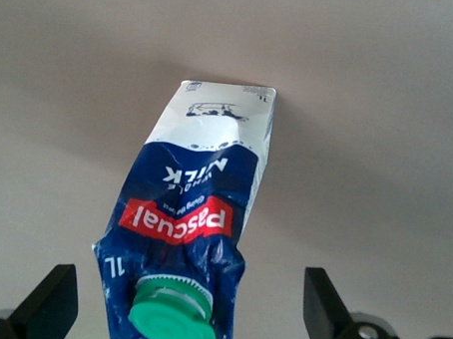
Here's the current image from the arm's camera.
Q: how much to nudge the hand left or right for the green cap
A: Best guess: 0.7 centimetres left.
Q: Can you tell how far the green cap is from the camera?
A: I'd say 13.6 centimetres.
